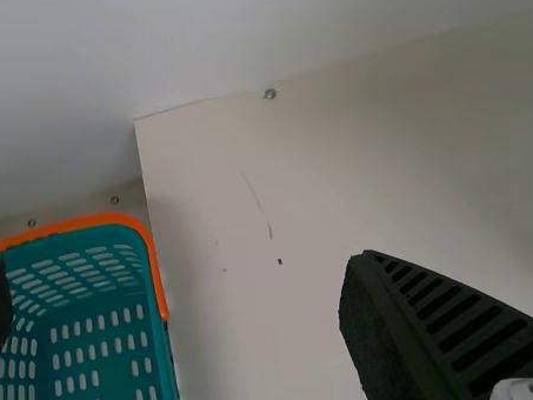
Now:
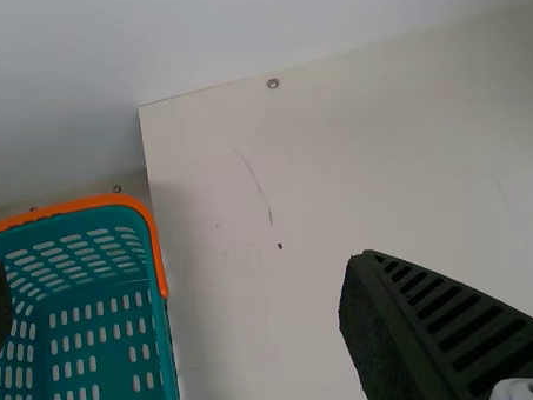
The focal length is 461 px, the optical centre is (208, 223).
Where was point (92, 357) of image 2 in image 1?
[94, 371]
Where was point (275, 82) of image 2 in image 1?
[272, 93]
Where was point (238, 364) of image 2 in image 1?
[240, 382]
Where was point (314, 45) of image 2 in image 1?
[311, 55]
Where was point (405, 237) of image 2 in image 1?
[405, 251]
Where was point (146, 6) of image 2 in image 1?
[139, 23]
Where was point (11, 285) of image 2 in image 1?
[10, 299]
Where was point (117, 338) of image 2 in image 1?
[118, 352]
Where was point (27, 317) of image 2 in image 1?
[28, 333]
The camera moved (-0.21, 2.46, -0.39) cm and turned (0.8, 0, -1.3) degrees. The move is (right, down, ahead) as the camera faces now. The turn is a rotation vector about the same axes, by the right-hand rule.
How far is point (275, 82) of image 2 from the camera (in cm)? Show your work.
In image 1: (272, 93)
Lens distortion: small
Corrected for the turn = (272, 93) rotated by (-0.8, 0, 1.3) degrees = (275, 101)
Parallax in y = 101 - 82 = 19 px
Pixels from centre = 101 - 223 = -122 px
Depth = (focal length · move down - pixels from centre · move ahead) / parallax = (461 · 2.46 - (-122) · (-0.39)) / 19 = (1134.06 - 47.58) / 19 = 1086.48 / 19 = 57.2 cm
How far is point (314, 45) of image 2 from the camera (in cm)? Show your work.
In image 1: (311, 55)
Lens distortion: small
Corrected for the turn = (311, 55) rotated by (-0.8, 0, 1.3) degrees = (314, 65)
Parallax in y = 65 - 45 = 20 px
Pixels from centre = 65 - 223 = -158 px
Depth = (focal length · move down - pixels from centre · move ahead) / parallax = (461 · 2.46 - (-158) · (-0.39)) / 20 = (1134.06 - 61.62) / 20 = 1072.44 / 20 = 53.6 cm
